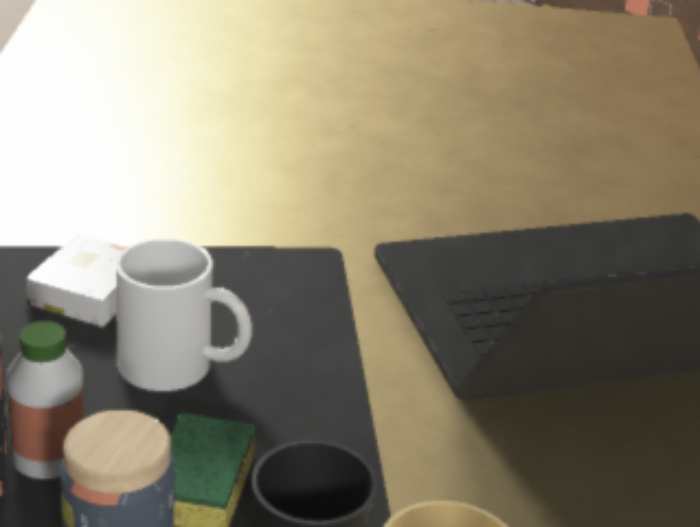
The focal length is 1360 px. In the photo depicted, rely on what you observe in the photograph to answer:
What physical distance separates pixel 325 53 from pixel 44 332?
78.0 centimetres

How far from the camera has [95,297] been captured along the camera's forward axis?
110.5cm

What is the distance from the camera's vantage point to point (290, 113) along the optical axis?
148.1 centimetres

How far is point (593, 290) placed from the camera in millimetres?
894

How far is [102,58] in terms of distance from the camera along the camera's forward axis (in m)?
1.568

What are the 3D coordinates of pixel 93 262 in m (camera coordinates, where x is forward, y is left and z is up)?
(1.149, 0.216, 0.001)

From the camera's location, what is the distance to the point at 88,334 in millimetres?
1107

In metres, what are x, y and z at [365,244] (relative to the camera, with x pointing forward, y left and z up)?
(1.257, -0.014, 0.017)

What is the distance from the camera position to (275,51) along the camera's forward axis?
162.0 cm

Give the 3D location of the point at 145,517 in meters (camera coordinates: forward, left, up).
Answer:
(0.827, 0.123, -0.152)

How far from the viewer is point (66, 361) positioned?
3.055 feet

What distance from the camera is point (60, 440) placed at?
945mm

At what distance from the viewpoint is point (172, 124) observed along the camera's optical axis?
1.438 metres
